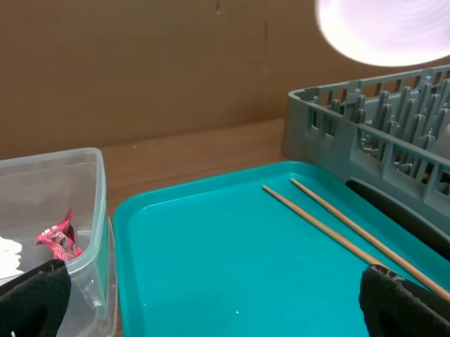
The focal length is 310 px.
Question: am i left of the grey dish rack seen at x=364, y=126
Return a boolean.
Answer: true

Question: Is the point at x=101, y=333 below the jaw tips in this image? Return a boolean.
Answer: true

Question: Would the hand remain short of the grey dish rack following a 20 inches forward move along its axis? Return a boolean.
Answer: false

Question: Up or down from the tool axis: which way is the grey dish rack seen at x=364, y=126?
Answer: down

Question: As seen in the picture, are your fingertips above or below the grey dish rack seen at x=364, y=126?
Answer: below

